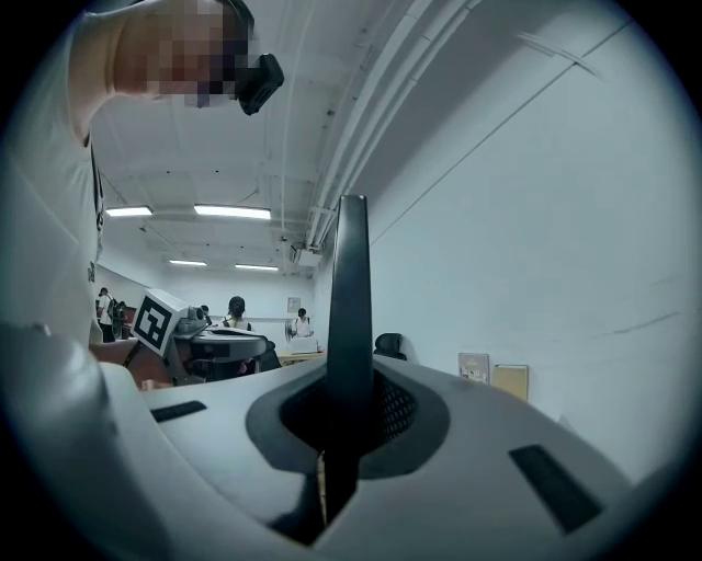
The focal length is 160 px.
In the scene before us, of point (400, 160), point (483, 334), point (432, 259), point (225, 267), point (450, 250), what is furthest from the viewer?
point (225, 267)

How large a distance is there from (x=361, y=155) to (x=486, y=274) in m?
1.466

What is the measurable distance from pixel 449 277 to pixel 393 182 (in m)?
1.165

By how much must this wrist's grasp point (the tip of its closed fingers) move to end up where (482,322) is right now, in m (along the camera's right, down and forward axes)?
(0.668, 0.186, 0.598)

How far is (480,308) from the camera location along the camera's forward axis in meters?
0.720

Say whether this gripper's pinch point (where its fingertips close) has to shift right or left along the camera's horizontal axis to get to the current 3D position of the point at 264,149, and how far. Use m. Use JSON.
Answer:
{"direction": "left", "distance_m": 1.343}

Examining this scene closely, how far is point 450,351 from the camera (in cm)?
86.6

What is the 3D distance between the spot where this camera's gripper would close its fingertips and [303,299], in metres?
6.493

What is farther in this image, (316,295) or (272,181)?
(316,295)

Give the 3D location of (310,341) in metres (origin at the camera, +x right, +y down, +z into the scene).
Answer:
(-0.748, 1.182, 2.836)

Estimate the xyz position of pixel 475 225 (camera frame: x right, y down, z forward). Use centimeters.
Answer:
(67.0, -27.7, 76.3)

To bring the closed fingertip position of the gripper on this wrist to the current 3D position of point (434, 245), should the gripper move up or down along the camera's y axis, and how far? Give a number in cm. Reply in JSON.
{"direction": "up", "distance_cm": 25.7}

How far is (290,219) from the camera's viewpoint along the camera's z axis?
11.683 ft

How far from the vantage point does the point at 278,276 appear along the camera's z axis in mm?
6096

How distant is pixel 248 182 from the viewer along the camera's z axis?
2518 mm

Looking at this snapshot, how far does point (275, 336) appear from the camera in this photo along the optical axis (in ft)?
18.174

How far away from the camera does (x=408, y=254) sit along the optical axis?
131.1 centimetres

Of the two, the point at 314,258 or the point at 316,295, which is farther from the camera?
the point at 316,295

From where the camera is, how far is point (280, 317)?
5770 mm

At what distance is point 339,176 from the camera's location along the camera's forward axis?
169.9cm

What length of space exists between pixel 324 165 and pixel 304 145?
45.8 centimetres

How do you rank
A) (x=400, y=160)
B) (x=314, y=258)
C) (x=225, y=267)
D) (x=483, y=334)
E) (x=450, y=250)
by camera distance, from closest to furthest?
(x=483, y=334)
(x=450, y=250)
(x=400, y=160)
(x=314, y=258)
(x=225, y=267)

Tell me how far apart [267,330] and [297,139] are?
578.3 centimetres

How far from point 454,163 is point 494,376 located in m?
1.229

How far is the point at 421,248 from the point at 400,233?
31.2cm

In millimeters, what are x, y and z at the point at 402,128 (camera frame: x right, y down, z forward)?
(521, -1553, 1368)
